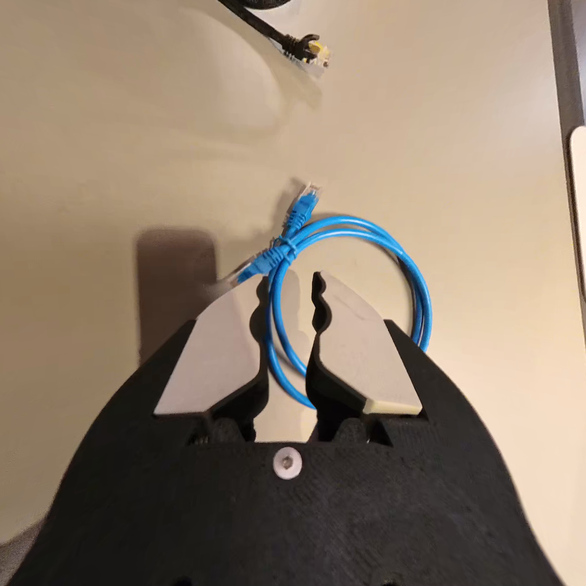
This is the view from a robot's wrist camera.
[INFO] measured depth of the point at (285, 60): 8 in
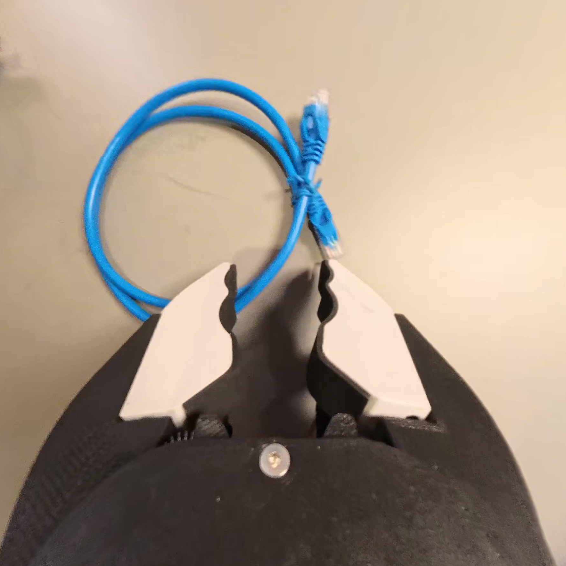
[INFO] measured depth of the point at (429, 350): 3 in
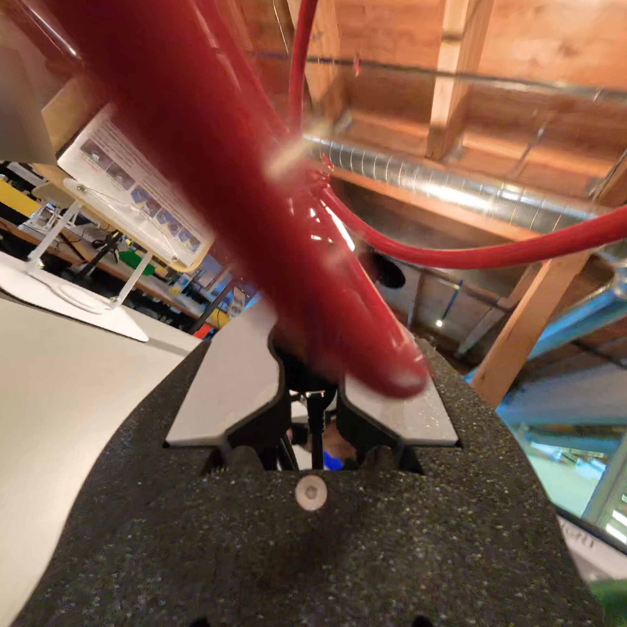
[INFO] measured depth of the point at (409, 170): 82 in
